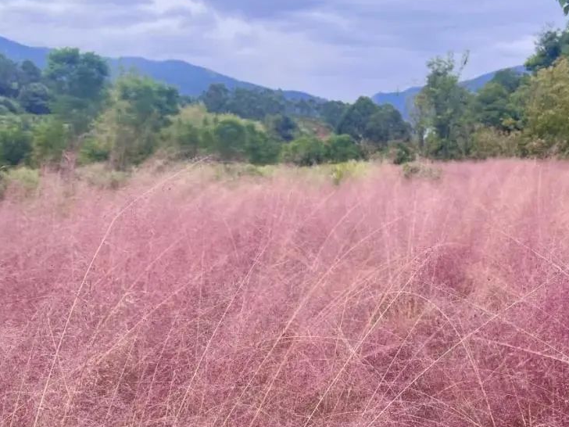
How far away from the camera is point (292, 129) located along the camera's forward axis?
152ft

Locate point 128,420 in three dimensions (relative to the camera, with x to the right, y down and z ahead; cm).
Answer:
(-51, 68, 172)

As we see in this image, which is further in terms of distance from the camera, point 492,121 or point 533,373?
point 492,121

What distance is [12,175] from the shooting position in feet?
20.4

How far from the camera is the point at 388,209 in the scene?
4214mm

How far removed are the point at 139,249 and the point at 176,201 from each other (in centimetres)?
153

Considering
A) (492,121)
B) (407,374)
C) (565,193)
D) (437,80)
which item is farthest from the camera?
(492,121)

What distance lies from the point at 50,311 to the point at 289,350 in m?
0.92

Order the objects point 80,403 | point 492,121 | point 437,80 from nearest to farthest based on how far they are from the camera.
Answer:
1. point 80,403
2. point 437,80
3. point 492,121

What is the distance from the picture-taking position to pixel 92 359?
1.66 m

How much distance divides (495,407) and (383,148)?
30439mm

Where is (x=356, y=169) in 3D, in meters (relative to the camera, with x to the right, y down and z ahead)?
(1.60, -0.98, 11.24)

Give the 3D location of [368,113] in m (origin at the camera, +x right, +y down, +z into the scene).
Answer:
(7.28, -8.63, 43.61)

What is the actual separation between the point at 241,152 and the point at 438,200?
16.5 metres

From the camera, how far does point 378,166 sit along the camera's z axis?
1110 centimetres

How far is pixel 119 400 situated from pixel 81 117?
22476mm

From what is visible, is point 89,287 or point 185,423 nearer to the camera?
point 185,423

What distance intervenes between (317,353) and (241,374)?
0.32 m

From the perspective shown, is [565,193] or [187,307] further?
[565,193]

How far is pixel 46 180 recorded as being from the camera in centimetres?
527

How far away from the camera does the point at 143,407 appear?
5.72 ft

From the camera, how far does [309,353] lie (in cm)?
196

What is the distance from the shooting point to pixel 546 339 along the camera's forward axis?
1.78 m
